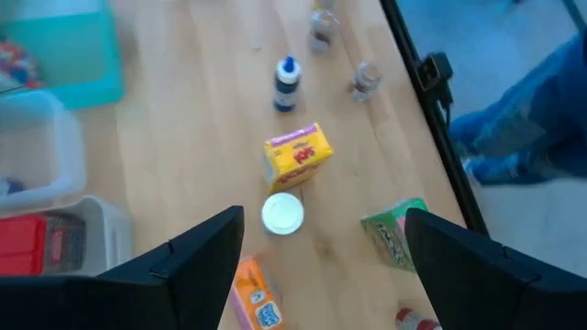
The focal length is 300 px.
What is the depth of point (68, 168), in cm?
36.4
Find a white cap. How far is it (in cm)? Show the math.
Pixel: (282, 213)
Opposite edges: (261, 214), (304, 214)
Size in the image = 304 - 261 = 43 px
Real size ≈ 4.5 cm
Distance from the camera = focal length × real size / size in the image = 300 × 4.5 / 43 = 31.4 cm
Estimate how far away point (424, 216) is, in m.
0.095
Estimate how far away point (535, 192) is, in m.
1.398
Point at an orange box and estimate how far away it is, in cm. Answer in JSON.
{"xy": [257, 302], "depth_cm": 27.7}
